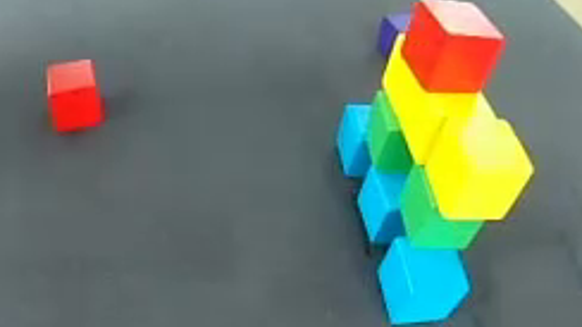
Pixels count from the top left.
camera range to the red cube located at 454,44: 18.7 centimeters
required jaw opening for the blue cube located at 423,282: 4.0 centimeters
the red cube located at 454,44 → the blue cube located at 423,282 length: 10.2 centimeters
